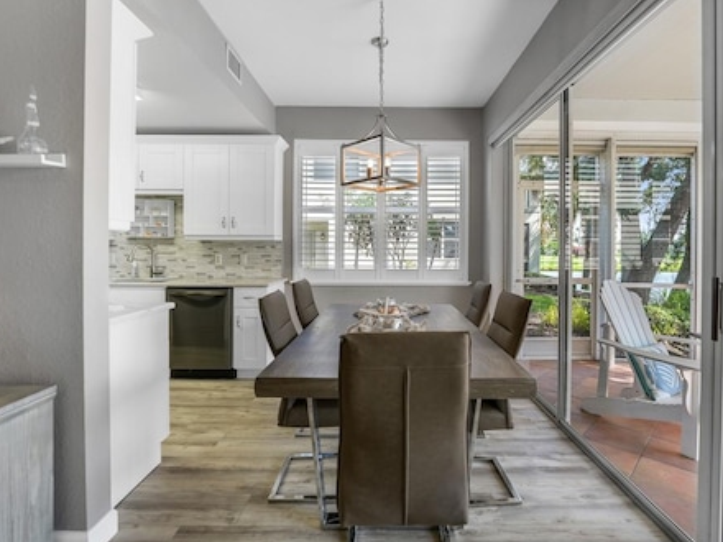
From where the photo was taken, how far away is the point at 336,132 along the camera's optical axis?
524cm

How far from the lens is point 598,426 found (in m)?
3.25

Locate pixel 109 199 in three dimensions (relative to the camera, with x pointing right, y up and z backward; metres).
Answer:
(-1.09, 0.31, -2.11)

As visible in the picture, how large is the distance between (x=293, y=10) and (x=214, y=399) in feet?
10.0

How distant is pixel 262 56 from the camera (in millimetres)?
3921

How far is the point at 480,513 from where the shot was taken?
2.22 meters

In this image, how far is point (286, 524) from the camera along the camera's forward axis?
218 centimetres

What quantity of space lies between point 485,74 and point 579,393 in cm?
288

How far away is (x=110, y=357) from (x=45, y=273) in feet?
1.59

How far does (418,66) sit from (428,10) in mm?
979

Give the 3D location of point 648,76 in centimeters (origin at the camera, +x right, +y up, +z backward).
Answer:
(230, 156, -363)

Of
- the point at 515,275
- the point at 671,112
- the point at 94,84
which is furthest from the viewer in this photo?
the point at 515,275

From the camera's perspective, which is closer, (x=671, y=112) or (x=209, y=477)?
(x=209, y=477)

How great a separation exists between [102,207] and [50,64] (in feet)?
1.89

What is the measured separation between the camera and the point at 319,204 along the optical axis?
5304 mm

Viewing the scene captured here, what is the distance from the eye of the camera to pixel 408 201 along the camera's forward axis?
5.28 m

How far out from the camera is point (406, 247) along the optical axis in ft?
17.3

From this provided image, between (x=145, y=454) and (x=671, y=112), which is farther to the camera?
(x=671, y=112)

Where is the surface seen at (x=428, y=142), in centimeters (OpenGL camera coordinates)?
(76, 146, -526)

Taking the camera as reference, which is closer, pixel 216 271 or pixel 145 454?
pixel 145 454

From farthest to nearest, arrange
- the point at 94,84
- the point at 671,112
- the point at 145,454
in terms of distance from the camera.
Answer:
the point at 671,112 → the point at 145,454 → the point at 94,84

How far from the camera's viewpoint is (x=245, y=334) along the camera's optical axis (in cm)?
465

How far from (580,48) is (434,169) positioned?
2803 mm
